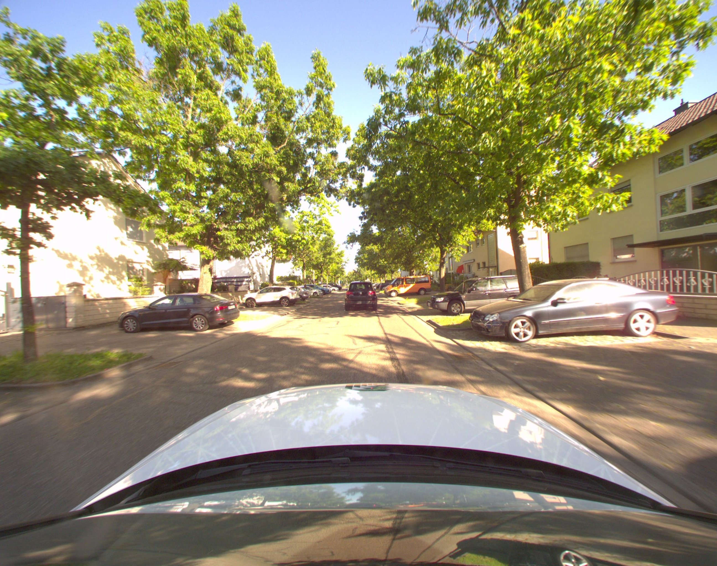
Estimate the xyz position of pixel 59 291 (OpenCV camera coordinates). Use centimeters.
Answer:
(-1401, 49, 1239)

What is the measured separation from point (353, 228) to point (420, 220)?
1627 centimetres

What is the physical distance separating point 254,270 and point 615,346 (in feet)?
114

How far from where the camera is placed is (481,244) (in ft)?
102

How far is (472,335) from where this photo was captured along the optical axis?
7.27 metres

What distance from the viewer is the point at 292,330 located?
911 centimetres

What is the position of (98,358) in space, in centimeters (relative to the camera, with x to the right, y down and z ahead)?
(-574, 165, 580)

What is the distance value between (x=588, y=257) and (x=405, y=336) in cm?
1593

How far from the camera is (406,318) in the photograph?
36.2 feet

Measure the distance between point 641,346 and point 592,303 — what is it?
133 cm

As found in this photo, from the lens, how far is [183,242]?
1395 cm

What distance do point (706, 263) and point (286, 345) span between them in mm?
20189

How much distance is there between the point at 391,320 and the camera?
10802 millimetres

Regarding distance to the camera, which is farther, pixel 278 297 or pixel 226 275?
pixel 226 275

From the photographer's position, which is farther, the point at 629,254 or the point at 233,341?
the point at 629,254

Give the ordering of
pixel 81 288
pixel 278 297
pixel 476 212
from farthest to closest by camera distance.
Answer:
pixel 278 297 → pixel 81 288 → pixel 476 212

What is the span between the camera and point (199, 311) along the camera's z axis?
10.1m

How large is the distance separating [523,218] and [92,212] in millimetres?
13291

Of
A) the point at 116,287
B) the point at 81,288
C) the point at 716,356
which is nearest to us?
the point at 716,356

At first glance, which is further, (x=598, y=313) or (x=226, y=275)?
(x=226, y=275)

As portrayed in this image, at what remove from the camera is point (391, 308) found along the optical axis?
15189 millimetres

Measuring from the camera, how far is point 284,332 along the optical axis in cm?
882

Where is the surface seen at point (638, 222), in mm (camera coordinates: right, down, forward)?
(13709, -2900, 13358)
